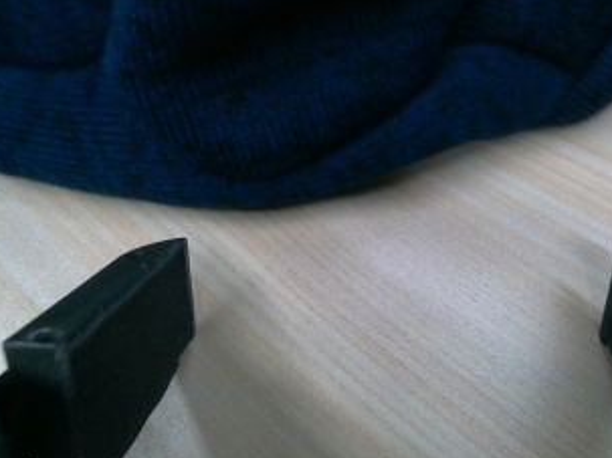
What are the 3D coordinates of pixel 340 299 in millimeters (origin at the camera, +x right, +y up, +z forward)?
(8, -17, 105)

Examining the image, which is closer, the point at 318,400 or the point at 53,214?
the point at 318,400

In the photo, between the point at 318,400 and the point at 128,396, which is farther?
the point at 318,400

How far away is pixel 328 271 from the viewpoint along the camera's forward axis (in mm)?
108

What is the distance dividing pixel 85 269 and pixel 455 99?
0.102m

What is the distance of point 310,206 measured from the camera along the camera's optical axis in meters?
0.116

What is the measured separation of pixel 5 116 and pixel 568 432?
161 mm

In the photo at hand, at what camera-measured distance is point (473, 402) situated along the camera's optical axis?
9.1cm

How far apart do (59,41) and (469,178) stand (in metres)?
0.120

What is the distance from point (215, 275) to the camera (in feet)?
0.363

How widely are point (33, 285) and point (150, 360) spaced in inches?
2.35

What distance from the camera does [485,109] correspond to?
11.0 centimetres

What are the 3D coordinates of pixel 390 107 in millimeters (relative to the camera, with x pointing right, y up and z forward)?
(21, 30, 108)

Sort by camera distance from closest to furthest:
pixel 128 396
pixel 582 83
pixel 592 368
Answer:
1. pixel 128 396
2. pixel 592 368
3. pixel 582 83

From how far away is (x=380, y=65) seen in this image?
0.104m

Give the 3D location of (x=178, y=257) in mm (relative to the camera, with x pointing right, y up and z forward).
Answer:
(-22, -5, 79)

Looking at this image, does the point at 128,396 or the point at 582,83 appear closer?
the point at 128,396

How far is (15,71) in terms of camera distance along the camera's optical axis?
13.4 cm

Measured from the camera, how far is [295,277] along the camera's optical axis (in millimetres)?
108

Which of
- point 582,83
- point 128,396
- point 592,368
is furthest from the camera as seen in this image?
point 582,83

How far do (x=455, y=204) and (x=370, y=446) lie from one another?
6.2 cm

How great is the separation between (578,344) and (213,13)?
0.356 feet

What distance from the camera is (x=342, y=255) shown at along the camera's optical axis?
0.109 meters
